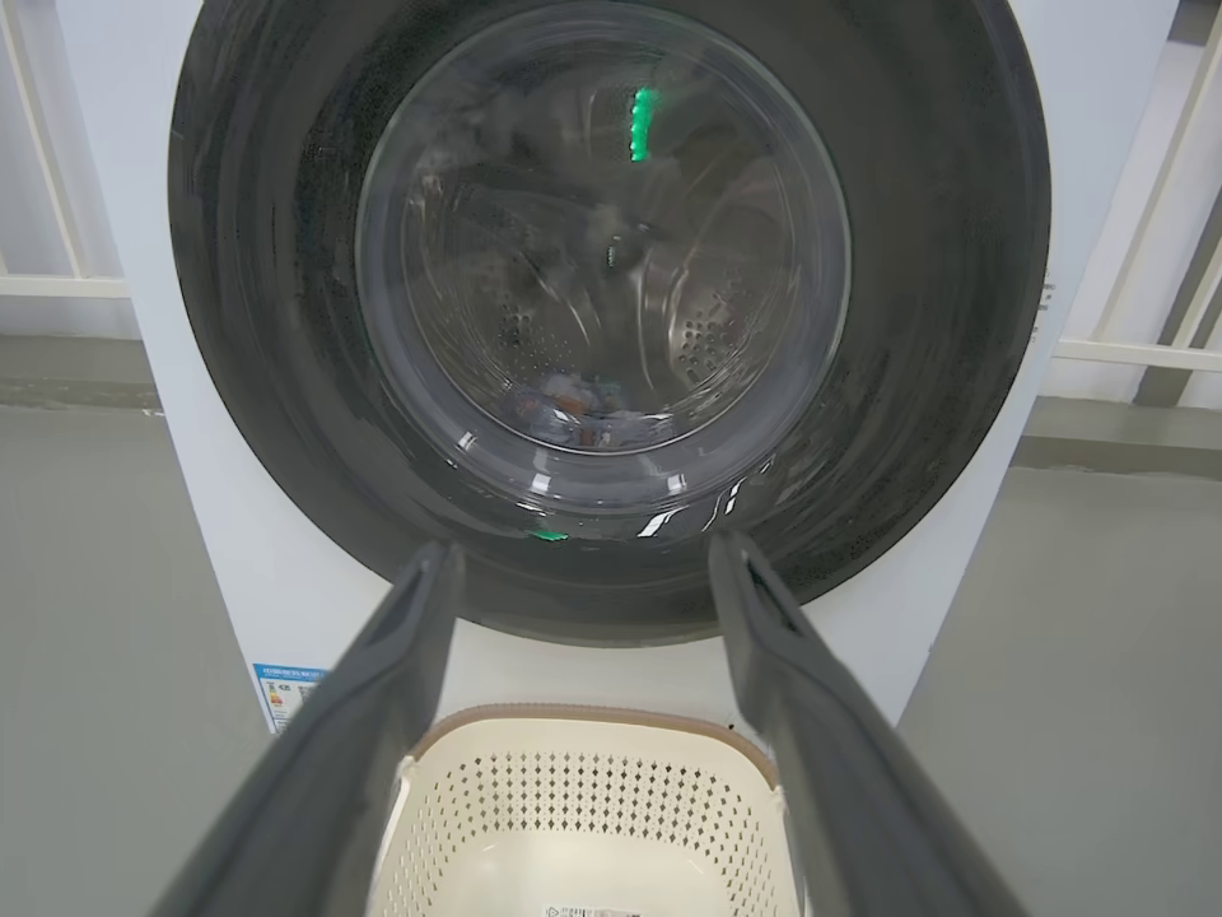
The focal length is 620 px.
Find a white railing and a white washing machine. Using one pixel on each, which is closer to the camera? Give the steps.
White railing: at (88, 284), depth ≈ 100.2 cm
White washing machine: at (602, 256), depth ≈ 37.5 cm
Compare the depths: 37.5 < 100.2
Closer: white washing machine
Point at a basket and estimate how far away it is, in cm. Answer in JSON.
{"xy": [581, 810], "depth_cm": 51.8}
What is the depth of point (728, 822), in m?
0.481
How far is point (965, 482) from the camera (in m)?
0.411
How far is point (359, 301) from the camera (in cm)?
36.2
